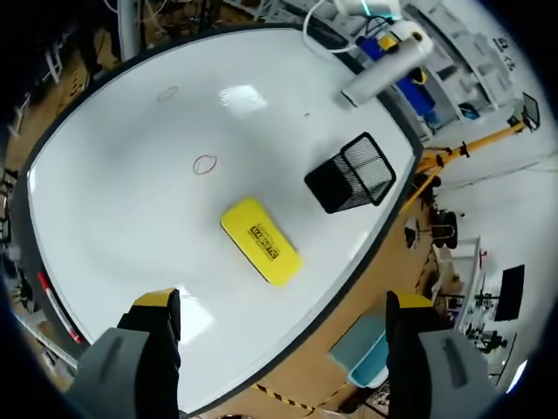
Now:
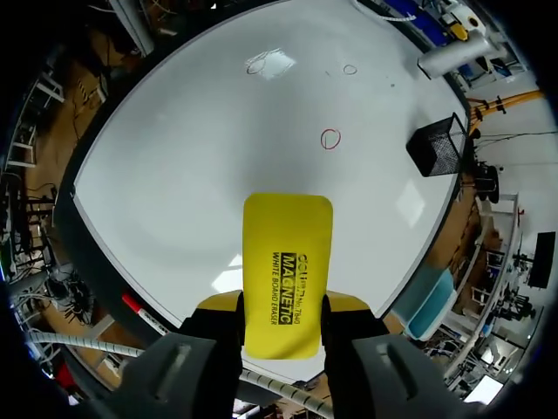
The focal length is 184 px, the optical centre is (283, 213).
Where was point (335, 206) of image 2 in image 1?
[194, 233]
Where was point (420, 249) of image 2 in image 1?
[319, 297]
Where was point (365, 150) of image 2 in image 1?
[243, 178]
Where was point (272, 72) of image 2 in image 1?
[177, 100]
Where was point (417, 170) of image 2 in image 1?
[318, 206]
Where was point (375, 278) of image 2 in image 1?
[246, 321]
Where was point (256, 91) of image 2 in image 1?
[157, 116]
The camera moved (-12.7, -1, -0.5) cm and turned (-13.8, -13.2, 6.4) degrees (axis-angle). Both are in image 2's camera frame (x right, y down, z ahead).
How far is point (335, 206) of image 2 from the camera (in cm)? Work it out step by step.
Match in image 1: (194, 233)
Lens distortion: too large to triangulate
Depth by eye ≈ 23.4 cm
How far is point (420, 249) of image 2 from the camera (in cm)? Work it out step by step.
Match in image 1: (319, 297)
Lens distortion: too large to triangulate
Depth by eye ≈ 26.5 cm
